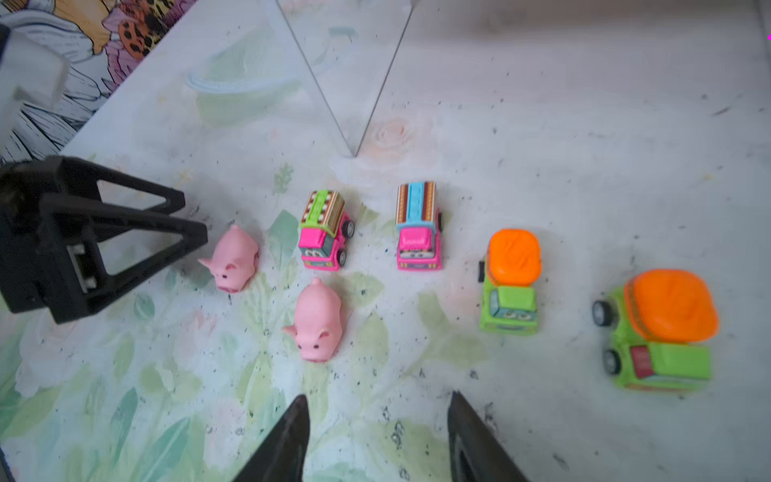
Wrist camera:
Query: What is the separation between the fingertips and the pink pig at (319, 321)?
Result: 8.3 centimetres
